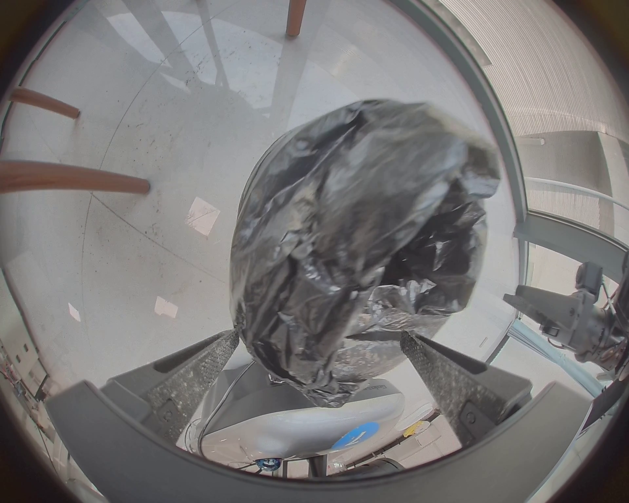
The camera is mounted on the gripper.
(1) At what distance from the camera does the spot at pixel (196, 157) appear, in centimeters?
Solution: 23.6 centimeters
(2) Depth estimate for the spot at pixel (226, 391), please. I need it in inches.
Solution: 10.2 inches
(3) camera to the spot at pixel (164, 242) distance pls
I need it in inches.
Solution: 10.4 inches
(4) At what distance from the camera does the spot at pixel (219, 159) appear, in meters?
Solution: 0.248 meters
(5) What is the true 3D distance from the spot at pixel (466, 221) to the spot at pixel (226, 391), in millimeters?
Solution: 461 millimeters
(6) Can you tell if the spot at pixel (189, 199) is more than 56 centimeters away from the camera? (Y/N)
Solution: N
